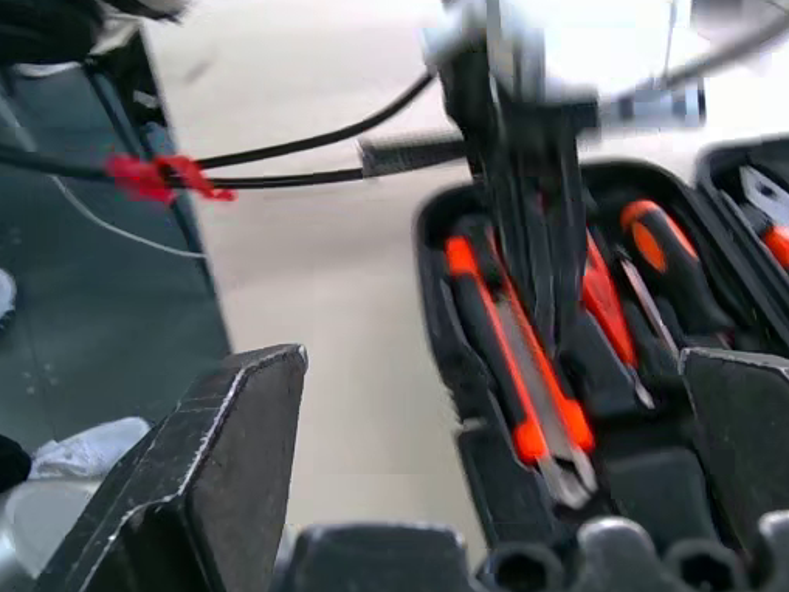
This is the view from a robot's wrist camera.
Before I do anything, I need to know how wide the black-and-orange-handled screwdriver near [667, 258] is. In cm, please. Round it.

2

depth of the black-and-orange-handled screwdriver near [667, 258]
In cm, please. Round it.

27

